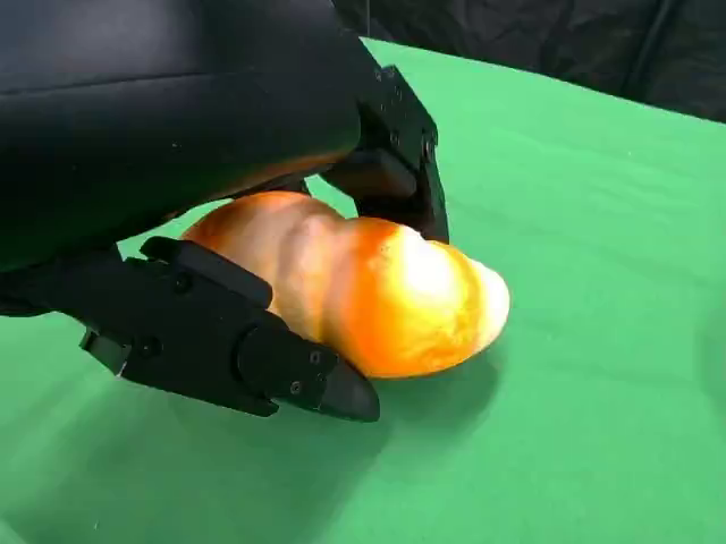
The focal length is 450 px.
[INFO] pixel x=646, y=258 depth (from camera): 0.225 m.
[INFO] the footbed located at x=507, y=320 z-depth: Not in this picture.
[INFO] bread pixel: x=386, y=295
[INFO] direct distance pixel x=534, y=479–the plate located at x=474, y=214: Not in frame.
